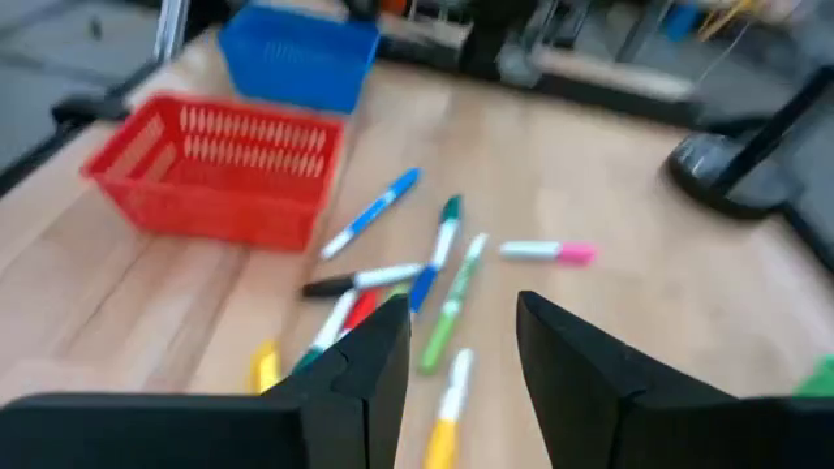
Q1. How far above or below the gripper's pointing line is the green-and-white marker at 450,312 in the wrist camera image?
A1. 3.9 inches down

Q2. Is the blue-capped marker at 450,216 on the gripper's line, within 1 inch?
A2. no

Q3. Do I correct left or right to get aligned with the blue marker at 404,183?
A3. left

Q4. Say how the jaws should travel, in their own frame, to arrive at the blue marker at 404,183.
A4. 1.0 inches left, 1.3 inches down, 11.0 inches forward

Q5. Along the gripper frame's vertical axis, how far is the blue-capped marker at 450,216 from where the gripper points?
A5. 2.2 inches down

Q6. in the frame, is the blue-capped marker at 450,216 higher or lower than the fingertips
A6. higher

